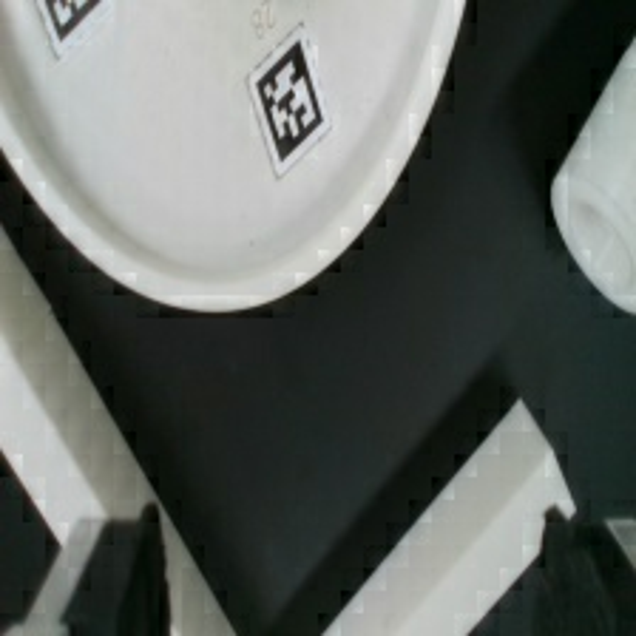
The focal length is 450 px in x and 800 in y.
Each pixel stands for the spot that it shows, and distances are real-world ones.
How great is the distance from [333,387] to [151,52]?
108 mm

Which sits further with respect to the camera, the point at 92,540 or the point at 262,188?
the point at 262,188

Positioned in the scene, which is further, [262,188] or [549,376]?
[549,376]

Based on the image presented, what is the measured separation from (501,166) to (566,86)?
3.1cm

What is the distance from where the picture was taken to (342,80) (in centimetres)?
17.6

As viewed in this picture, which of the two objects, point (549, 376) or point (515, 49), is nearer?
point (515, 49)

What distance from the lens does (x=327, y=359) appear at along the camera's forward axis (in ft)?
0.661

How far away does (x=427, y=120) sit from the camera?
185 millimetres

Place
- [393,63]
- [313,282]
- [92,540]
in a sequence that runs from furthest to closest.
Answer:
[313,282] > [393,63] > [92,540]

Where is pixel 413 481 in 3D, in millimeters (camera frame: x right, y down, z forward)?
(43, 45, 212)

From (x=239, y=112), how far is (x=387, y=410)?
0.098 meters

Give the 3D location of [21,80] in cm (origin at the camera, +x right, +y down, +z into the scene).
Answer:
(-11.5, -5.0, 17.1)

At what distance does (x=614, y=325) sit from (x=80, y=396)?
0.235m

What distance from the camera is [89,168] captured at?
176 mm

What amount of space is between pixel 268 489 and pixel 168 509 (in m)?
0.047

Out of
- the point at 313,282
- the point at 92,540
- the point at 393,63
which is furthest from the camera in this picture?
the point at 313,282

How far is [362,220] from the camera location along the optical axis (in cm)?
17.5

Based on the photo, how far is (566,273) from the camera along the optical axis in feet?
0.650

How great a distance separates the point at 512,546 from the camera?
0.186 meters

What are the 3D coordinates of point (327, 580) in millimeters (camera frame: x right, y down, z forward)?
(3, 74, 220)

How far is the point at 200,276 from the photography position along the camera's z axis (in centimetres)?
18.7

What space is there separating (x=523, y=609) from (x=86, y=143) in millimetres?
233

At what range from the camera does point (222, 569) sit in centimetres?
21.7
